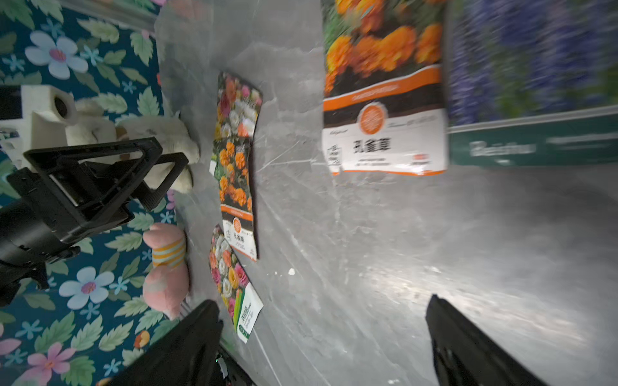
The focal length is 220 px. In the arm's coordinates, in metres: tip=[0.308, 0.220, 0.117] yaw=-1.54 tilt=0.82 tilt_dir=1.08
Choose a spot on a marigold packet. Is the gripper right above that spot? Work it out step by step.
Marigold packet: at (385, 114)
Spot straight below the gripper: (413, 249)
Gap right in the image ≈ -0.026 m
Gap up in the image ≈ 0.102 m
Image right, in the arm's axes = (cos(yaw), sin(yaw)) = (cos(-1.54), sin(-1.54)) = (0.031, -1.000)
Image up, in the arm's axes = (-sin(yaw), cos(yaw)) = (1.000, 0.031)
Move = gap right × image right + gap up × image up = -0.026 × (0.031, -1.000) + 0.102 × (1.000, 0.031) = (0.101, 0.029) m
Target = tip + move = (0.308, 0.220) + (0.101, 0.029) = (0.409, 0.249) m
Distance to move = √(0.101² + 0.029²) = 0.105 m
Lined up (within 0.02 m)? 0.105 ≥ 0.02, so no
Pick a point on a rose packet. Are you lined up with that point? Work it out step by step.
Rose packet: at (241, 299)
Spot straight below the gripper: (413, 249)
Gap right in the image ≈ -0.284 m
Gap up in the image ≈ -0.155 m
Image right, in the arm's axes = (cos(yaw), sin(yaw)) = (cos(-1.54), sin(-1.54)) = (0.031, -1.000)
Image up, in the arm's axes = (-sin(yaw), cos(yaw)) = (1.000, 0.031)
Move = gap right × image right + gap up × image up = -0.284 × (0.031, -1.000) + (-0.155) × (1.000, 0.031) = (-0.164, 0.279) m
Target = tip + move = (0.308, 0.220) + (-0.164, 0.279) = (0.144, 0.499) m
Distance to move = √((-0.164)² + 0.279²) = 0.324 m
Lined up (within 0.02 m)? 0.324 ≥ 0.02, so no
